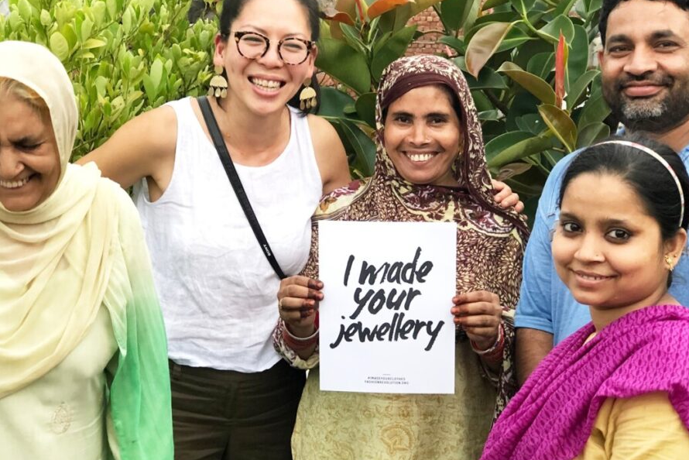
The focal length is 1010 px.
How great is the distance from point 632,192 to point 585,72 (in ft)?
4.63

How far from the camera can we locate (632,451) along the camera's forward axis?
183 cm

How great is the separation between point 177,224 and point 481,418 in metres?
1.02

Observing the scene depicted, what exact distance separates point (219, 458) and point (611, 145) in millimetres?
1605

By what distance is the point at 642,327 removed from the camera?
1956 millimetres

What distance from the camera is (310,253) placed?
284 cm

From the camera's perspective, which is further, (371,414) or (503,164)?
(503,164)

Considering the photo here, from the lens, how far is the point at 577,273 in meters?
2.04

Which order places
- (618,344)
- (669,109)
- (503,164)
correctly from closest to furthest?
1. (618,344)
2. (669,109)
3. (503,164)

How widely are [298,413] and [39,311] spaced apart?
947 mm

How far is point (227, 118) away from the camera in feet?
9.91

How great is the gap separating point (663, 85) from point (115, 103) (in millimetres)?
1629

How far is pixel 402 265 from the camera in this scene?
8.53 feet

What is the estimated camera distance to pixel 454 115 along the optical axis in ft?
8.93

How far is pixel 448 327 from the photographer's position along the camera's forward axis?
2597mm

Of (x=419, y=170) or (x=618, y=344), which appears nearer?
(x=618, y=344)

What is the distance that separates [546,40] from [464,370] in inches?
52.0

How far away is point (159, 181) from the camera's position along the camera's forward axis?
2.93m

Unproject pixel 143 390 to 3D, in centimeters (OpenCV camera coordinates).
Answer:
(-47, 37, 233)

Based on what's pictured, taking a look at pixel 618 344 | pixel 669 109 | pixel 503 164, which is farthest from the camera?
pixel 503 164

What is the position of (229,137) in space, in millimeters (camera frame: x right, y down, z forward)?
(-344, -277, 3008)

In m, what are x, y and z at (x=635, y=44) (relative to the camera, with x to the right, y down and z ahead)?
(0.76, -0.48, 2.64)
